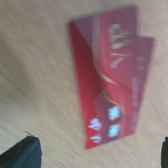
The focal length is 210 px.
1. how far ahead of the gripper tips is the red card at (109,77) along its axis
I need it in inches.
2.2 inches
